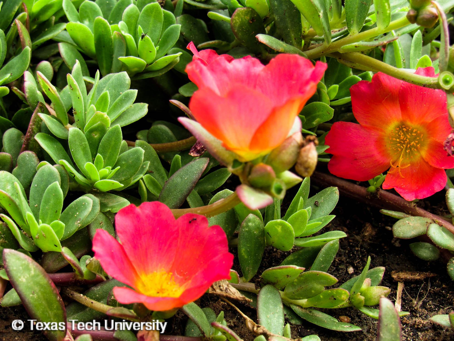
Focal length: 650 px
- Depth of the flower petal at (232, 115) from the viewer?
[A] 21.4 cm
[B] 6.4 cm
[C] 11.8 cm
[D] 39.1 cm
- [C]
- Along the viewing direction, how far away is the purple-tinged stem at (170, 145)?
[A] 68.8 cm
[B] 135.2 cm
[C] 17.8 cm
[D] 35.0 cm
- [C]
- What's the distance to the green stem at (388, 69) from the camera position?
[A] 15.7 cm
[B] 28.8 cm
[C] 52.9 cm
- [A]
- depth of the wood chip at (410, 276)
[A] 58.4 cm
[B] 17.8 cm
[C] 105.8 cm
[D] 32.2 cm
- [B]
